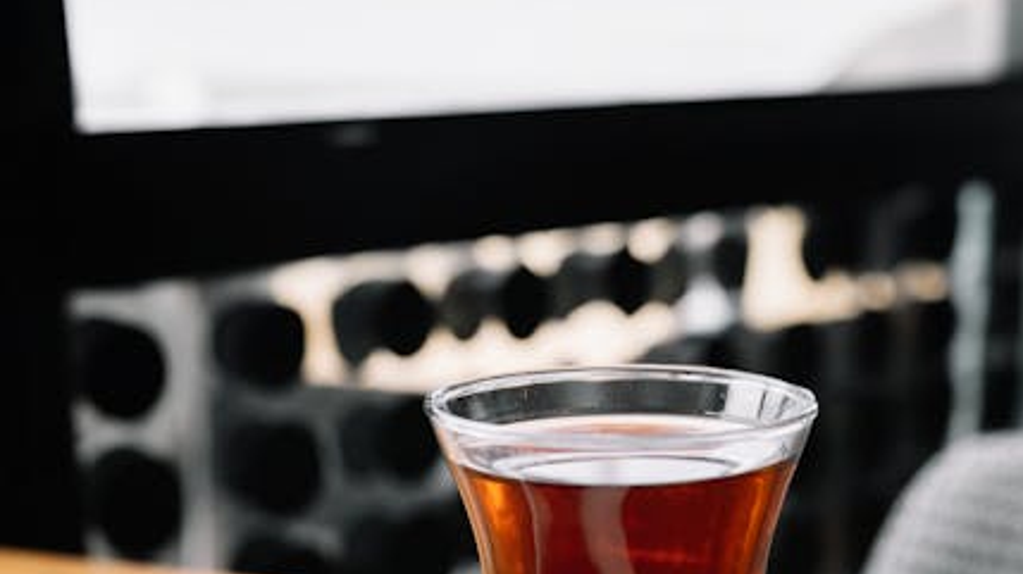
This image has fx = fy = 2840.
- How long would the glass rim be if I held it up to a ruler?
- I'd put the glass rim at 6.5 centimeters.
